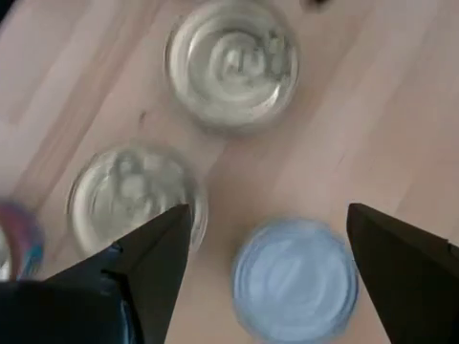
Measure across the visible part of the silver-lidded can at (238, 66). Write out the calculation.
True span ~ 8.5 cm
Opposite edges: (164, 66), (297, 66)
Span in pixels = 297 - 164 = 133 px
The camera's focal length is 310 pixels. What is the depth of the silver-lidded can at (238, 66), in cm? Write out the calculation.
Depth = focal length * true span / span in pixels = 310 * 8.5 / 133 = 19.8 cm
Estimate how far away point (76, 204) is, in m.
0.192
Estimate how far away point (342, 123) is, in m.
0.243
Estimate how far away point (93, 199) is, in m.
0.191
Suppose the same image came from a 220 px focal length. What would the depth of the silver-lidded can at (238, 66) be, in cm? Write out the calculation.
Depth = focal length * true span / span in pixels = 220 * 8.5 / 133 = 14.1 cm
